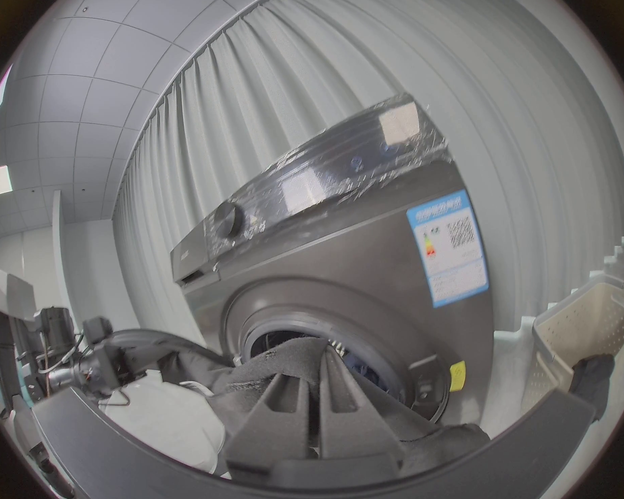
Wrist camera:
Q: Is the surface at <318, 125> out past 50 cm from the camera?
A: Yes.
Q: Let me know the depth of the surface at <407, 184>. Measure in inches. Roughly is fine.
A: Looks like 6 in.
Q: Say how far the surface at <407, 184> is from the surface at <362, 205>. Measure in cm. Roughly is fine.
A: They're about 5 cm apart.
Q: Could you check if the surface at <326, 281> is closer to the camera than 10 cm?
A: No.
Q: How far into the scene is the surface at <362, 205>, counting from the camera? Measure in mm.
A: Approximately 180 mm.
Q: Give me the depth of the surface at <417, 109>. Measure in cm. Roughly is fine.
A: About 14 cm.
